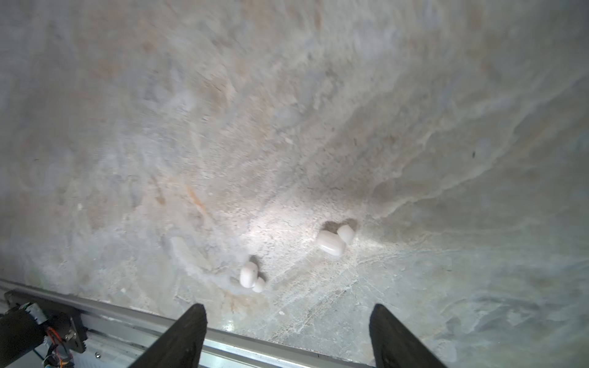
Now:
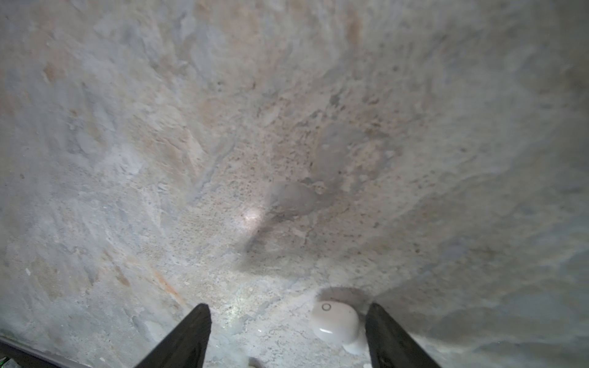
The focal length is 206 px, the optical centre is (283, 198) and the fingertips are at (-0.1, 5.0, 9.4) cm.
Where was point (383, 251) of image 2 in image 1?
[337, 146]
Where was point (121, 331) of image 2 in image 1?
[148, 253]
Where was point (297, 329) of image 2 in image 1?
[285, 219]
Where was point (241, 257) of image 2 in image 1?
[251, 164]
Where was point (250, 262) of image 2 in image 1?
[257, 167]
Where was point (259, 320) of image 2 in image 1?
[260, 217]
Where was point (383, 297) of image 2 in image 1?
[338, 180]
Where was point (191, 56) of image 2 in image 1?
[236, 36]
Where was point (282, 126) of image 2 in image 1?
[281, 72]
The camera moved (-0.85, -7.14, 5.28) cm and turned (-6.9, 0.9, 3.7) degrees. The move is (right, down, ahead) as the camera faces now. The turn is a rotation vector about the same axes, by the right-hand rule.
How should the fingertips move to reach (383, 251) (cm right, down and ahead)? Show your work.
In image 1: (337, 146)
Lens distortion: small, but non-square pixels can throw off triangulation
Estimated depth ≈ 8.3 cm
Right of the camera = (x − centre x) × depth / focal length = (383 − 283) × 8.3 / 206 = 4.0 cm
Down from the camera = (y − centre y) × depth / focal length = (251 − 198) × 8.3 / 206 = 2.1 cm
Offset = (right, down, depth) − fingertips = (4.0, 2.1, 8.3) − (-0.1, 5.0, 9.4) = (4.1, -2.9, -1.1) cm
Between the fingers? no
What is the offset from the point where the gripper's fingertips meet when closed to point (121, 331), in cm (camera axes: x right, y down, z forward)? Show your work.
In image 1: (148, 253)
Lens distortion: small
Without the rotation = (148, 253) rotated by (6.9, -0.9, -3.7) degrees = (150, 236)
Shift in y = 236 − 331 = -95 px
Pixels from centre = 236 − 198 = 38 px
Depth = (focal length × move down − pixels from centre × move ahead) / shift = (206 × (-7.14) − 38 × 5.28) / (-95) = (-1470.84 − 200.64) / (-95) = -1671.48 / (-95) = 17.6 cm
Right of the camera ≈ -13.9 cm
Down from the camera ≈ 10.6 cm
Offset = (right, down, depth) − fingertips = (-13.9, 10.6, 17.6) − (-0.1, 5.0, 9.4) = (-13.8, 5.6, 8.2) cm
Between the fingers? no
